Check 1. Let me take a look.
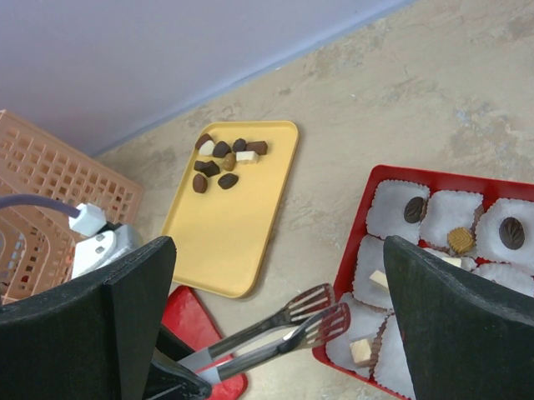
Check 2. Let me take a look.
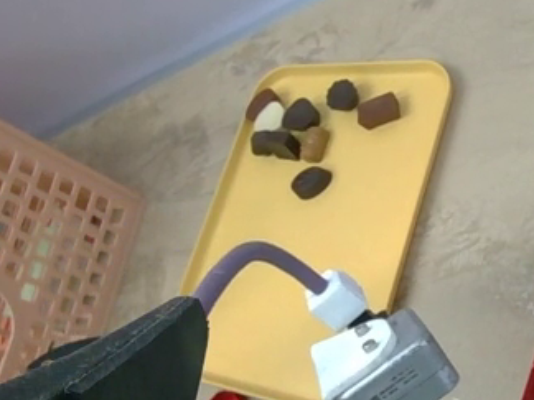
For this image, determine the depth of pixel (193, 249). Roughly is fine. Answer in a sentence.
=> I'd say 28 inches.
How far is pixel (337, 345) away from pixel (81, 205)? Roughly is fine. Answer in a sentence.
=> It's about 20 inches.
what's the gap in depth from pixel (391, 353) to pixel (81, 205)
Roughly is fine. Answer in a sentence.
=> It's 19 inches farther away.
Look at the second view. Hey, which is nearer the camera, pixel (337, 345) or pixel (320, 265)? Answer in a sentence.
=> Pixel (337, 345) is in front.
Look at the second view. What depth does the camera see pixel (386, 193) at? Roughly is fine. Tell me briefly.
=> Estimated at 23 inches.
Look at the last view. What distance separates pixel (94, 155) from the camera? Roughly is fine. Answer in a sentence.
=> It's roughly 34 inches from the lens.
